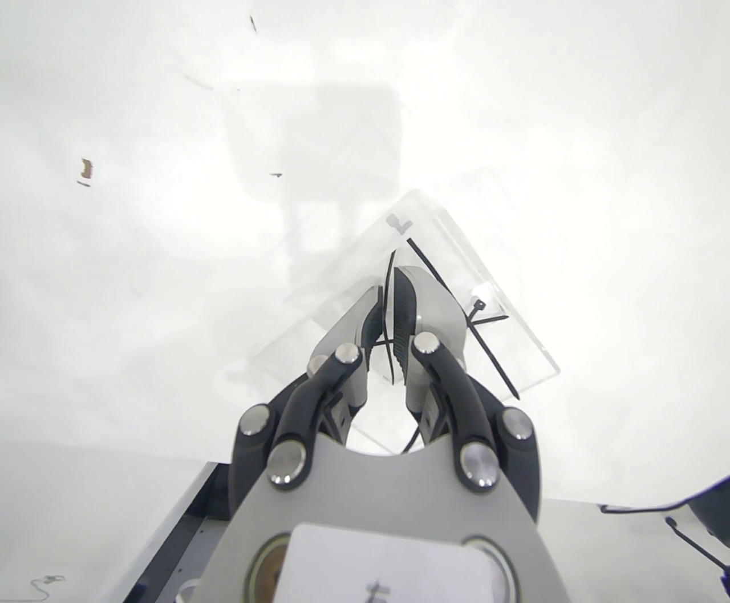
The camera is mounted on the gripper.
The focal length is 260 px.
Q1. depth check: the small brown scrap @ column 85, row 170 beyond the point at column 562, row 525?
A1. no

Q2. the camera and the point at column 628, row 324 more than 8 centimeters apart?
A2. yes

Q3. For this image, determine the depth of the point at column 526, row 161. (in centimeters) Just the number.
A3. 11.0

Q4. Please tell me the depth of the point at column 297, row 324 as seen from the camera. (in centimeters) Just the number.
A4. 14.7

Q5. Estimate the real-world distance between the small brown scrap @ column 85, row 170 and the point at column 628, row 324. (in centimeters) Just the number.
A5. 28.8

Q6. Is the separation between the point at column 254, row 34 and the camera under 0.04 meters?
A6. no

